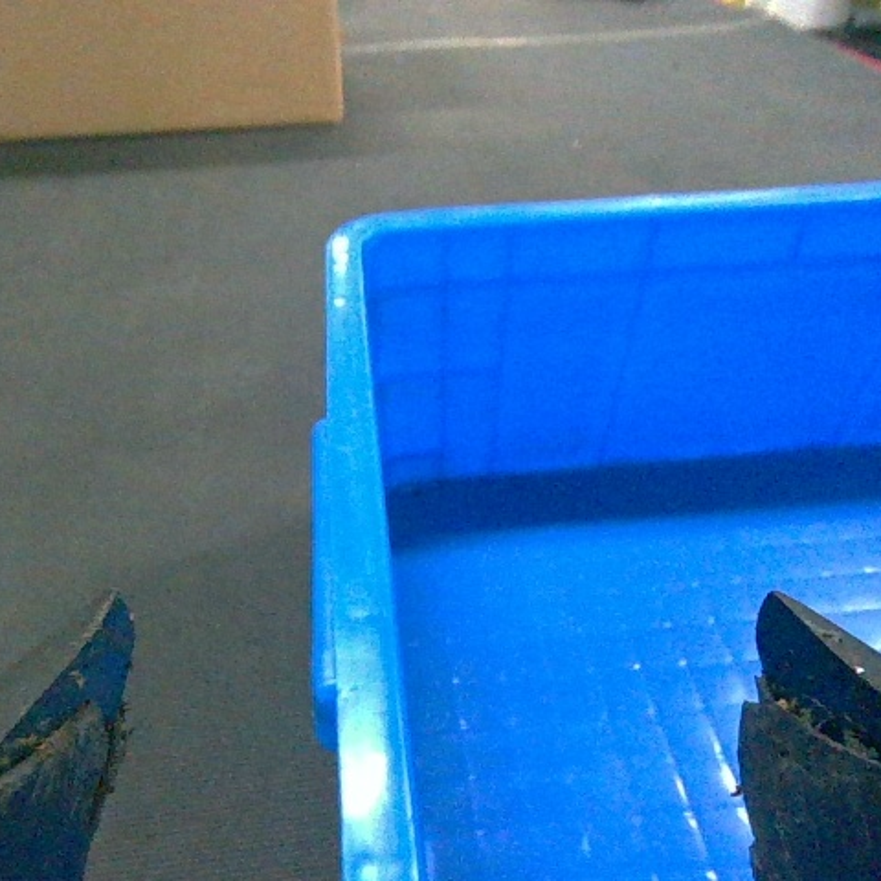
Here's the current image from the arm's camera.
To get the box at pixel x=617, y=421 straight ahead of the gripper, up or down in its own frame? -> down
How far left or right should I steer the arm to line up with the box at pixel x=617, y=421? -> 12.1 centimeters right
